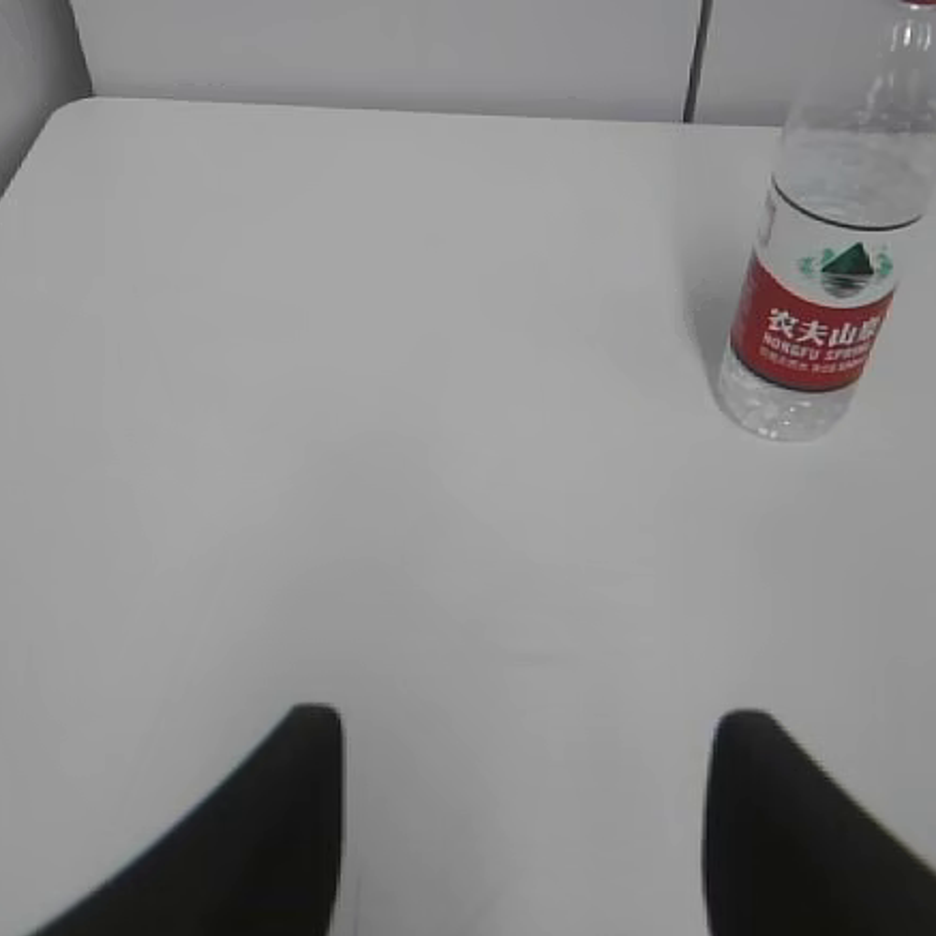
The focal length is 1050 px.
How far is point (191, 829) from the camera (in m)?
0.09
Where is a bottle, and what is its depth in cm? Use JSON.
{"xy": [866, 138], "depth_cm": 39.4}
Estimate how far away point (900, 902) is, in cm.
8.1
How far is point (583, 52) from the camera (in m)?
0.69
